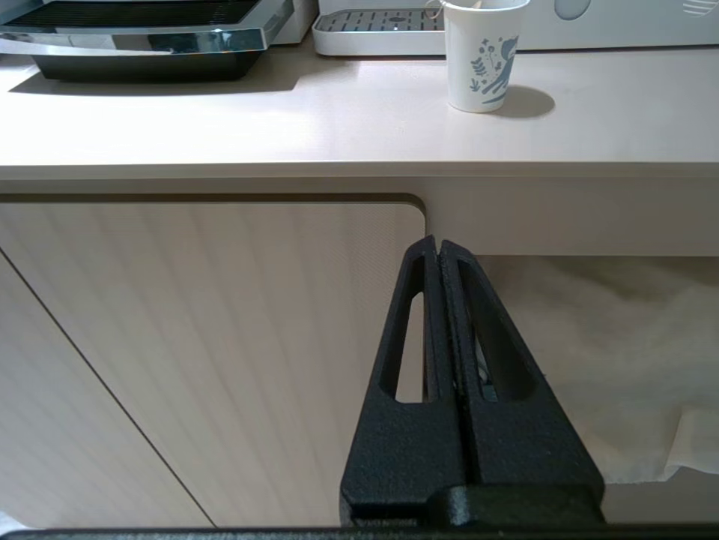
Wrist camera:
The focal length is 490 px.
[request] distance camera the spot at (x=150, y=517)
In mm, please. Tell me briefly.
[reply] Estimated at 970 mm.
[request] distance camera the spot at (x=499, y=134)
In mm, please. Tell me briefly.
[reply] Estimated at 408 mm.
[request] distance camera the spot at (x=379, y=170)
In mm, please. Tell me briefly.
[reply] Estimated at 393 mm.
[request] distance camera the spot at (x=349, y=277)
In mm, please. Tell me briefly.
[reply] Estimated at 467 mm.
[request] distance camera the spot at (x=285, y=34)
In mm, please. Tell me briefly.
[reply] Estimated at 585 mm.
